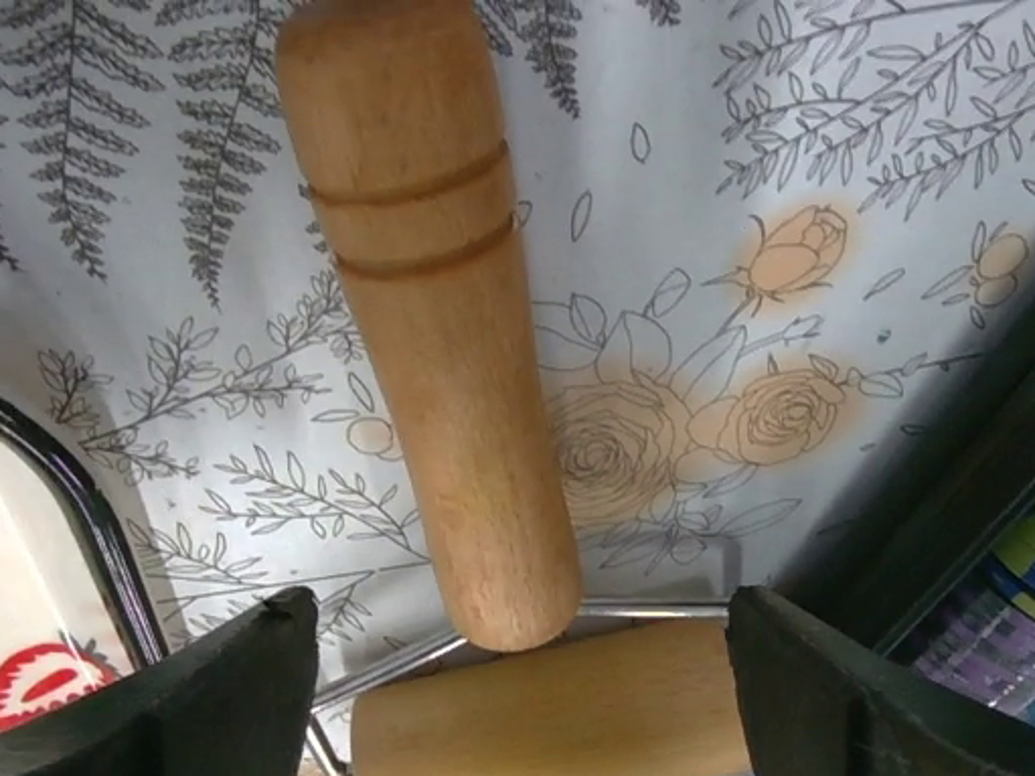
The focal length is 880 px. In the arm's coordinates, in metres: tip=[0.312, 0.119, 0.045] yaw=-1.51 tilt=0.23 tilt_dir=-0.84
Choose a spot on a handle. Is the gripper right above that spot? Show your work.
Handle: pixel (389, 96)
Going straight down, the gripper lands at: (510, 556)
Gap right in the image ≈ -0.012 m
Gap up in the image ≈ 0.079 m
Image right, in the arm's axes = (cos(yaw), sin(yaw)) = (cos(-1.51), sin(-1.51)) = (0.061, -0.998)
Image up, in the arm's axes = (-sin(yaw), cos(yaw)) = (0.998, 0.061)
Move = gap right × image right + gap up × image up = -0.012 × (0.061, -0.998) + 0.079 × (0.998, 0.061) = (0.078, 0.017) m
New position = tip + move = (0.312, 0.119) + (0.078, 0.017) = (0.390, 0.136) m
Length of the move = √(0.078² + 0.017²) = 0.080 m
Lined up (within 0.02 m)? 0.080 ≥ 0.02, so no
